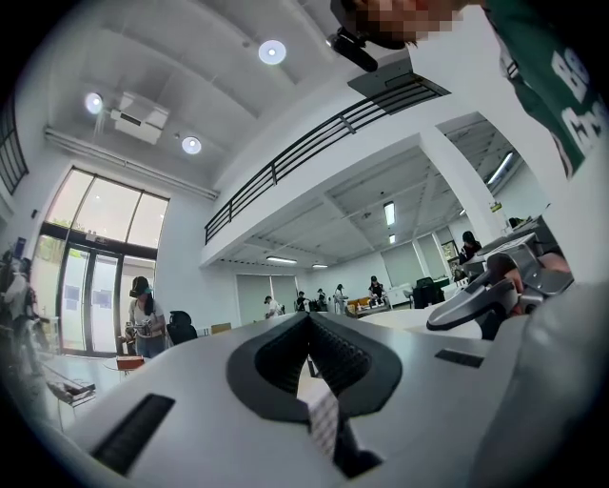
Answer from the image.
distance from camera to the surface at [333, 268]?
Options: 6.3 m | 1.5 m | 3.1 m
6.3 m
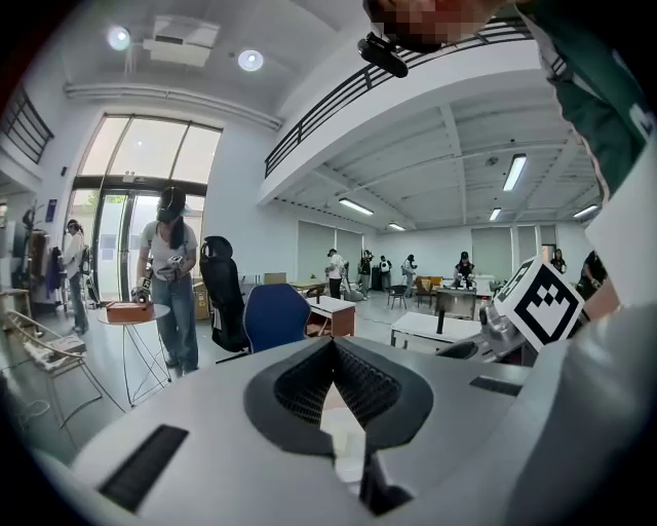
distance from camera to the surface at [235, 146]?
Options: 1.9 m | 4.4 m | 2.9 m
2.9 m
